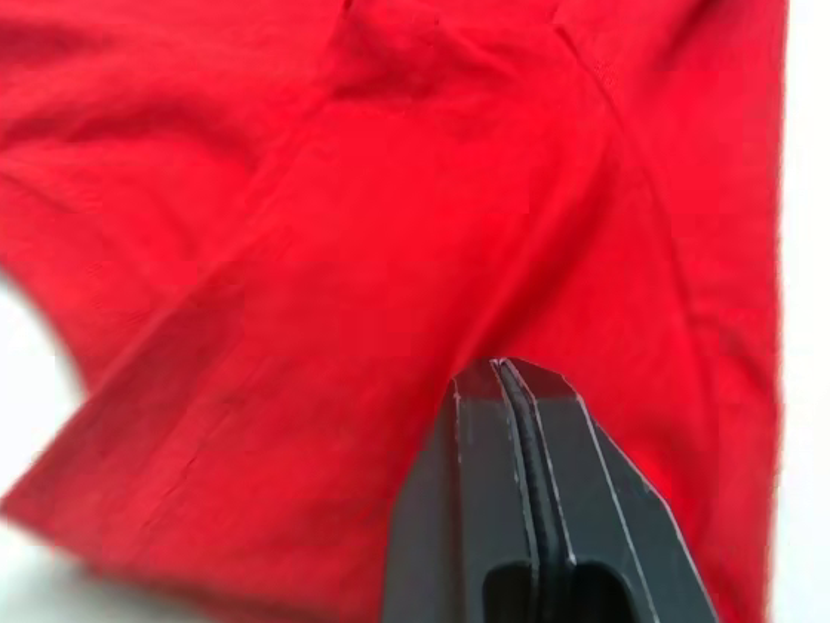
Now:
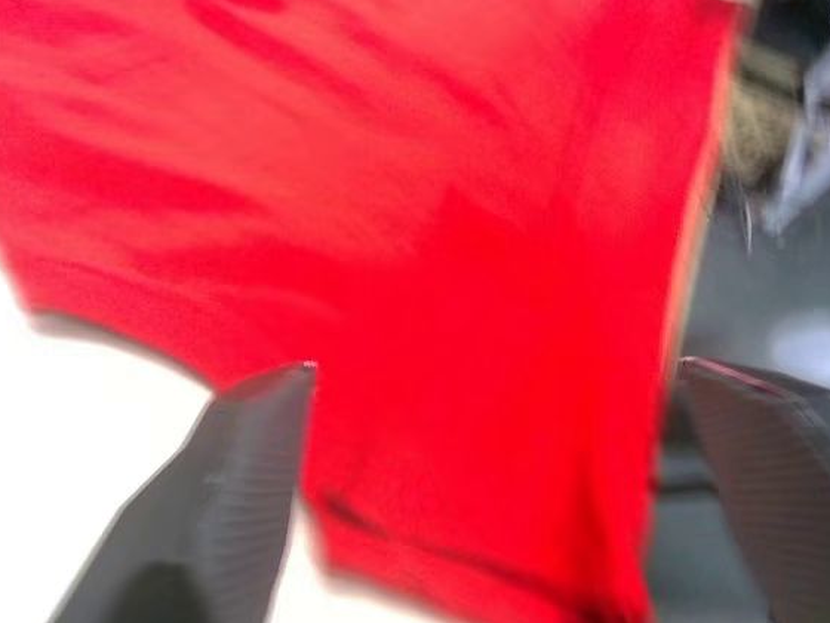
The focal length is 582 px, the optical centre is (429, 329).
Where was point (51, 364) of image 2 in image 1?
out of view
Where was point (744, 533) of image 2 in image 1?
on the gripper
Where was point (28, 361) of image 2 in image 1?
out of view
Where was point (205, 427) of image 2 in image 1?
on the gripper
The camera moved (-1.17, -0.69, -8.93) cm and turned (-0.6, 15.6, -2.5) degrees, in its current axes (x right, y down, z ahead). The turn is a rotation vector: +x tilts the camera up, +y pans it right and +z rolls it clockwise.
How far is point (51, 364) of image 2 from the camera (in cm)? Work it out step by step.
Match in image 1: out of view, so can't triangulate
Depth ~ 17.4 cm
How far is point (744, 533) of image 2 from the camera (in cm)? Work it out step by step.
Match in image 1: it moves with the camera, so can't triangulate
Depth ~ 8.1 cm
